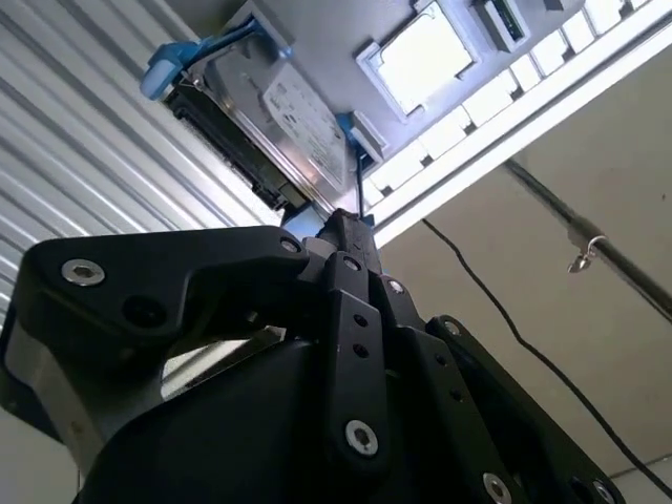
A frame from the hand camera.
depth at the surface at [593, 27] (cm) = 27.7
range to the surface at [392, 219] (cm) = 35.6
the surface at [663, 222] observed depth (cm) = 125.8
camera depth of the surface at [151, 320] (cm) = 7.3
